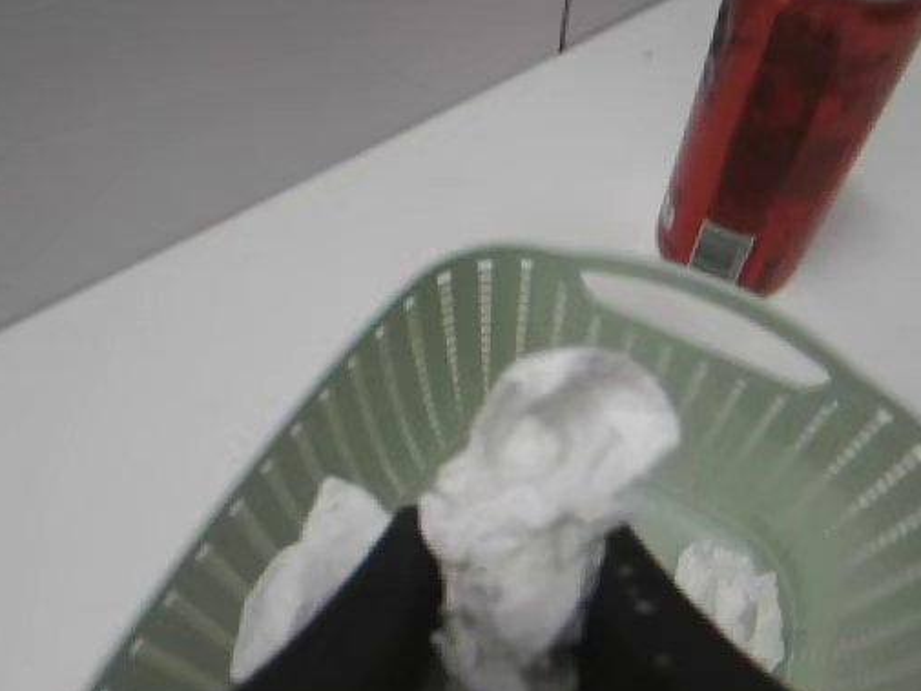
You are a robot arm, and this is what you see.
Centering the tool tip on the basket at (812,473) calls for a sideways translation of 0.10 m to the right.
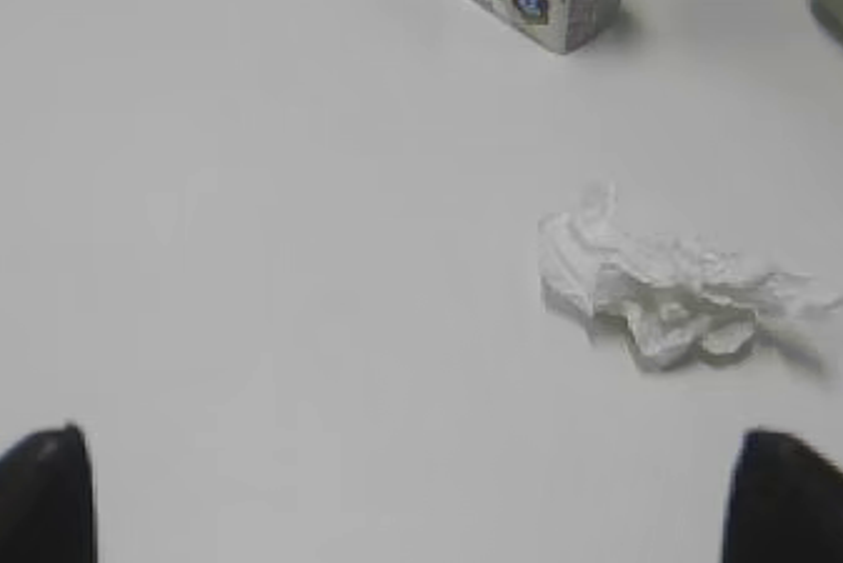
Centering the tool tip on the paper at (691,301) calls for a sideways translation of 0.10 m to the right.
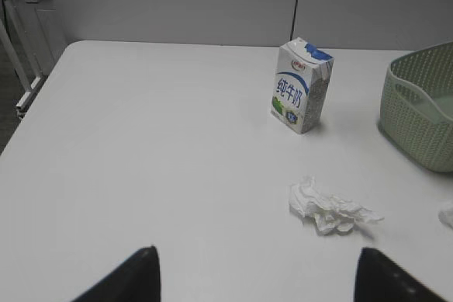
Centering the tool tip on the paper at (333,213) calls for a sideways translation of 0.08 m to the right.
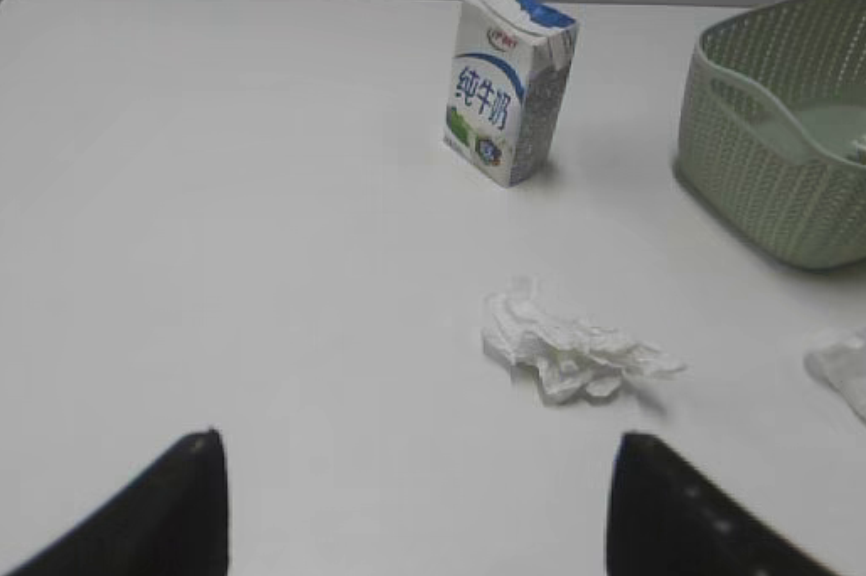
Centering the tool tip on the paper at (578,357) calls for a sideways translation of 0.08 m to the right.
